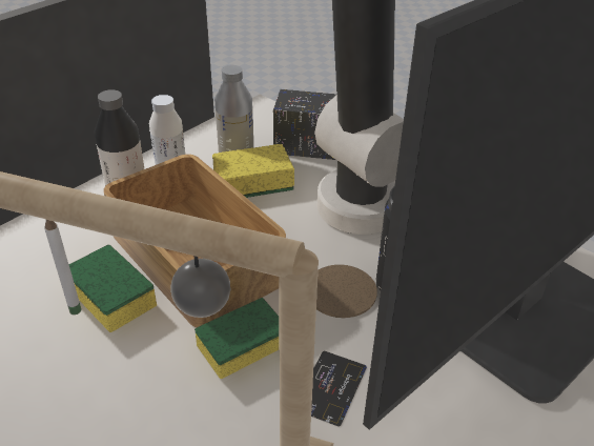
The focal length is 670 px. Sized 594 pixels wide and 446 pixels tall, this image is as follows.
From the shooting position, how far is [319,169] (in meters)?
1.039

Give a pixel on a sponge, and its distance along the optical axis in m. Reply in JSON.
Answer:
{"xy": [239, 338], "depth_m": 0.738}

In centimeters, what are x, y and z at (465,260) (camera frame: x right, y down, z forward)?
(14.1, 3.1, 55.3)

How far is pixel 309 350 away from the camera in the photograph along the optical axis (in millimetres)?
447

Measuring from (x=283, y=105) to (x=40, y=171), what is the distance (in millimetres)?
423

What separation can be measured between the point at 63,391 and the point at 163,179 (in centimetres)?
32.2

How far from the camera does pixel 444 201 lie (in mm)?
470

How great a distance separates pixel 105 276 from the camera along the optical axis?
802 mm

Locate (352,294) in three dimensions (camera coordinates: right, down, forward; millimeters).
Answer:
(70, 88, 829)

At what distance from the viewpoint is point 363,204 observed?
91.5 centimetres

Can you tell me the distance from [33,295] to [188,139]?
383 mm

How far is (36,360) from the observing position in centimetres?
75.0

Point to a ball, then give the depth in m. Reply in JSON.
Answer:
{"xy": [200, 288], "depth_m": 0.433}

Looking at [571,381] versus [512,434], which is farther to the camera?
[571,381]

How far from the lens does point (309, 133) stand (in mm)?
1035

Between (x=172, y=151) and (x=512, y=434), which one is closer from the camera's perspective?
(x=512, y=434)

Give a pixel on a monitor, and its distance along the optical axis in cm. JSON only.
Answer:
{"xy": [537, 163], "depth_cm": 55.8}

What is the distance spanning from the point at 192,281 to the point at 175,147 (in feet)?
1.912

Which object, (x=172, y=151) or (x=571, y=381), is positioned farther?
(x=172, y=151)

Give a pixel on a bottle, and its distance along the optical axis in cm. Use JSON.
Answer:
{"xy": [117, 139], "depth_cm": 87.7}

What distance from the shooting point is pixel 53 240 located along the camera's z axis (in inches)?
18.35
